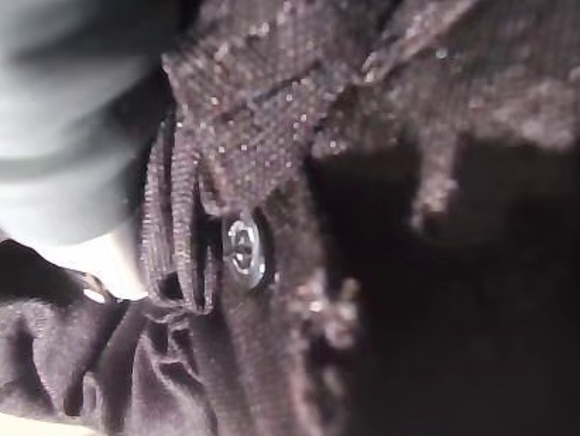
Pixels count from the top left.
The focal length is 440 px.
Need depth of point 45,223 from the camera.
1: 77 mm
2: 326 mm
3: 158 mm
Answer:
1
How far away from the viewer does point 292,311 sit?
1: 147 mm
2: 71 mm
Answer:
2
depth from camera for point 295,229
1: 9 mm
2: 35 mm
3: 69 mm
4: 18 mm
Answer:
3
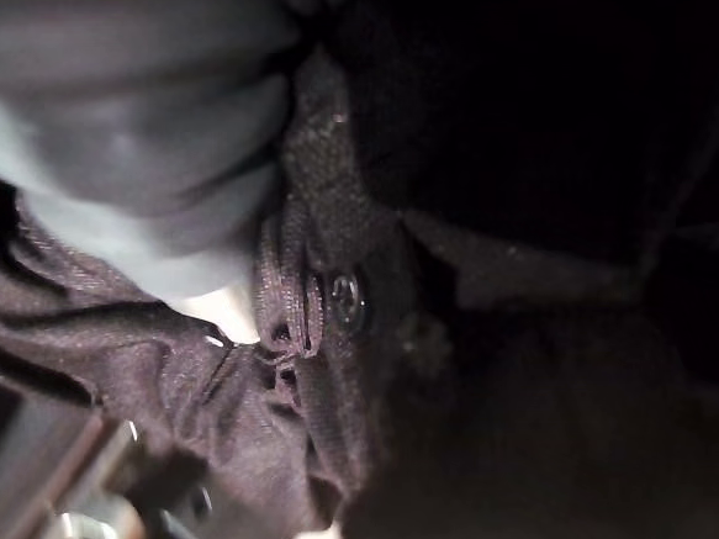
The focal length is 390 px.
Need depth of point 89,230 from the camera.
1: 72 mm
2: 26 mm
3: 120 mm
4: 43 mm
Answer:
1
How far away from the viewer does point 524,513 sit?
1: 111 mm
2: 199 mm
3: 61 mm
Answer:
3
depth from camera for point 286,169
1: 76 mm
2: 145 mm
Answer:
1
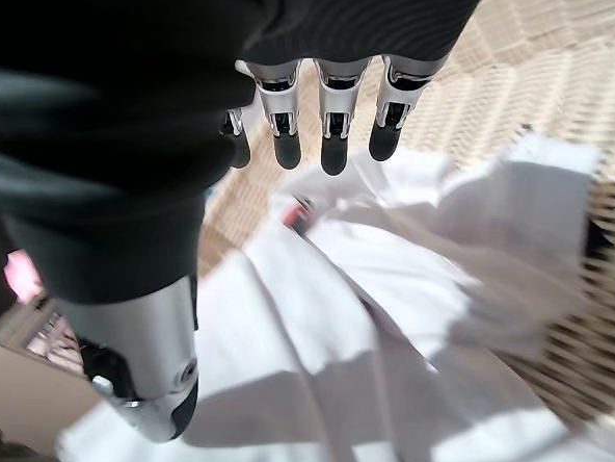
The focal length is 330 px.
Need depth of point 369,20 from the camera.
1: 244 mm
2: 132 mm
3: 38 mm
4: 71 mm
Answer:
4
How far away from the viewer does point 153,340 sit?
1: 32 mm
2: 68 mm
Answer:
2
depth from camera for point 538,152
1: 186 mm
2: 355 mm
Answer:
1
